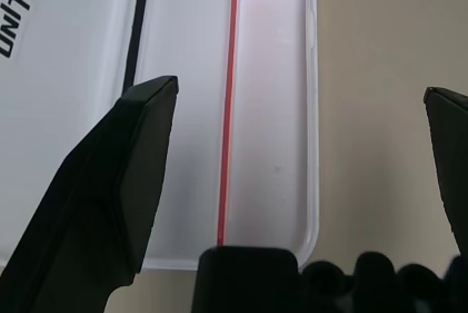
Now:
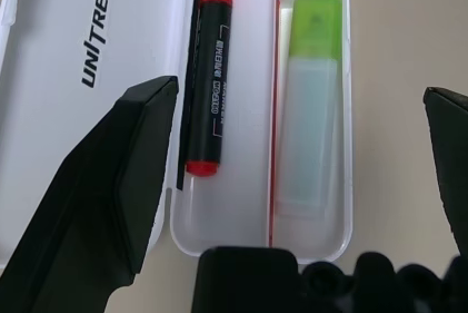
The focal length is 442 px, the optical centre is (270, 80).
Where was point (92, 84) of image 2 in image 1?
[9, 53]
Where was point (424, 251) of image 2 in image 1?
[403, 251]
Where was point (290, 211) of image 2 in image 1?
[245, 206]
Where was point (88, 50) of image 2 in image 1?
[5, 14]
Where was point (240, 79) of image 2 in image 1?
[192, 59]
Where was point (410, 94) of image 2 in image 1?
[384, 72]
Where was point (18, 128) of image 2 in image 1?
out of view
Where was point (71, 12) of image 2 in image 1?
out of view
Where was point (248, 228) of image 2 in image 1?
[195, 229]
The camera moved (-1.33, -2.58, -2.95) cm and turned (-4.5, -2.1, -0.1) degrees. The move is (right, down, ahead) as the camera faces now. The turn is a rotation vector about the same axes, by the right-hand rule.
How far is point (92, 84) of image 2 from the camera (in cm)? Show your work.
Same point in image 1: (9, 53)
Lens distortion: small
Corrected for the turn = (9, 53) rotated by (4.5, 2.1, 0.1) degrees = (29, 18)
Shift in y = 18 − 84 = -66 px
Pixels from centre = 18 − 80 = -62 px
Depth = (focal length × move down − pixels from centre × move ahead) ÷ shift = (442 × (-2.58) − (-62) × (-2.95)) ÷ (-66) = (-1140.36 − 182.9) ÷ (-66) = -1323.26 ÷ (-66) = 20.0 cm
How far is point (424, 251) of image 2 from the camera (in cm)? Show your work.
Same point in image 1: (403, 251)
Lens distortion: small
Corrected for the turn = (403, 251) rotated by (4.5, 2.1, 0.1) degrees = (417, 214)
Shift in y = 214 − 251 = -37 px
Pixels from centre = 214 − 80 = 134 px
Depth = (focal length × move down − pixels from centre × move ahead) ÷ shift = (442 × (-2.58) − 134 × (-2.95)) ÷ (-37) = (-1140.36 − (-395.3)) ÷ (-37) = -745.06 ÷ (-37) = 20.1 cm
